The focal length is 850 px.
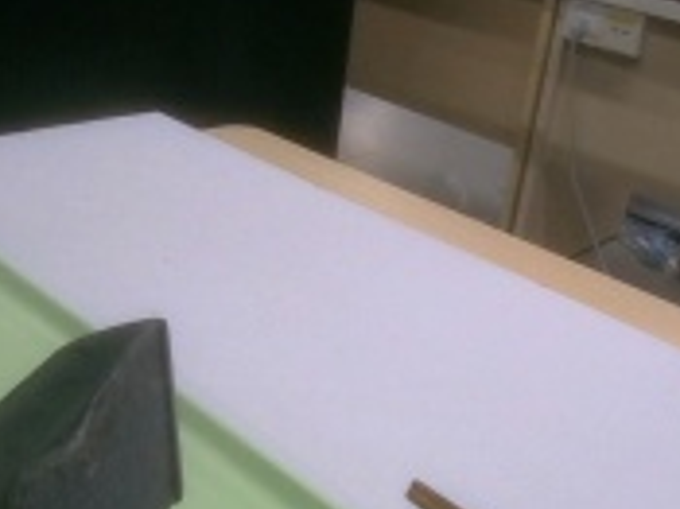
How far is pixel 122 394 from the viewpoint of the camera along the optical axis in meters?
0.09

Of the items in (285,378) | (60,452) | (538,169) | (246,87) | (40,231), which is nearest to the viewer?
(60,452)

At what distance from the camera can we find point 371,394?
395 millimetres

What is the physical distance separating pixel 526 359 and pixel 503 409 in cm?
5.2

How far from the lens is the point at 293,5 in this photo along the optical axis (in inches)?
49.37

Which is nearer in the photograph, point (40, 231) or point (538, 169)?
point (40, 231)

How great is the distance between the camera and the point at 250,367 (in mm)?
410

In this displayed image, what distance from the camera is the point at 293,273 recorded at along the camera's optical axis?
0.50 meters

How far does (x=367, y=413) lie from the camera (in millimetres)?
382

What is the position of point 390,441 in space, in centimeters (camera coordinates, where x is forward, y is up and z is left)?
(36.6, -8.2, -2.3)

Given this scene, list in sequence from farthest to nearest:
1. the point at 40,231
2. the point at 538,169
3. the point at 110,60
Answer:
the point at 538,169 > the point at 110,60 > the point at 40,231

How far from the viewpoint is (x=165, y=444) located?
0.10 metres

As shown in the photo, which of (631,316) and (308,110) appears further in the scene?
(308,110)

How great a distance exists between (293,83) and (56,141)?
0.70 m

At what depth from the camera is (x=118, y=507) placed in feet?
0.28

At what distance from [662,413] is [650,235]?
2131 millimetres

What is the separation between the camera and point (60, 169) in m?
0.60

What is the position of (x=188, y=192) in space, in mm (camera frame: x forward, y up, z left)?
(591, 42, 102)

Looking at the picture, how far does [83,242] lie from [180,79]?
0.63m

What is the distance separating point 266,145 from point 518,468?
0.48m

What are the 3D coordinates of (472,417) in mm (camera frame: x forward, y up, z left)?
(387, -76, -62)

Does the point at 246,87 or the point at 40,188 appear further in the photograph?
the point at 246,87
